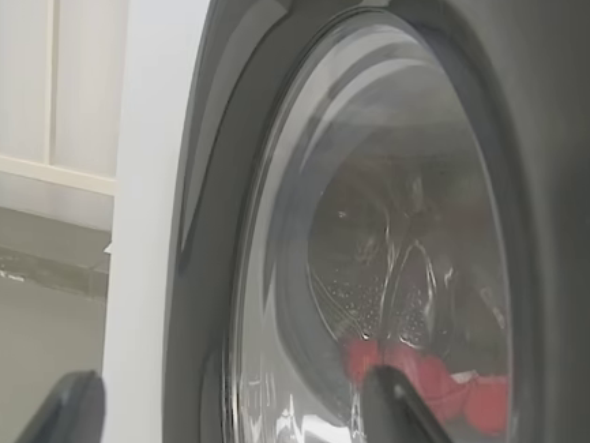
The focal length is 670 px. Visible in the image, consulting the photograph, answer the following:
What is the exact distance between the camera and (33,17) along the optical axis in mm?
1191

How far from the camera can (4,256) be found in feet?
4.36

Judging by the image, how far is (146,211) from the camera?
1.678 ft

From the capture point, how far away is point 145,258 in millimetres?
522
